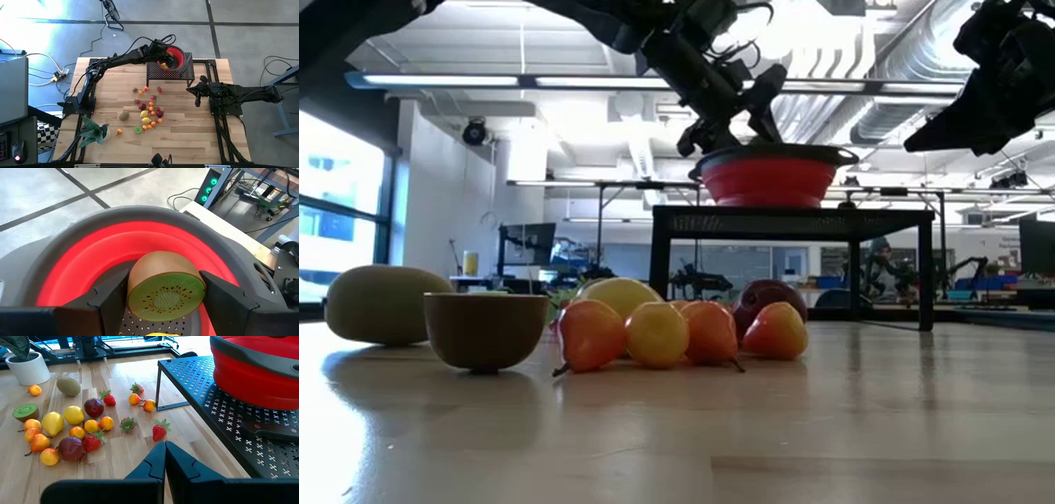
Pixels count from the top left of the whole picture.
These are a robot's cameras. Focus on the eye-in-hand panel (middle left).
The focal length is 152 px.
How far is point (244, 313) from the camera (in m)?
0.061
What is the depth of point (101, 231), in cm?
15.8
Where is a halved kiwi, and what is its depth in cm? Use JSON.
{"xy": [163, 287], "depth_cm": 8.2}
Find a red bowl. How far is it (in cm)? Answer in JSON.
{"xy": [74, 261], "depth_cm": 14.2}
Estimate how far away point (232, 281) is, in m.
0.160
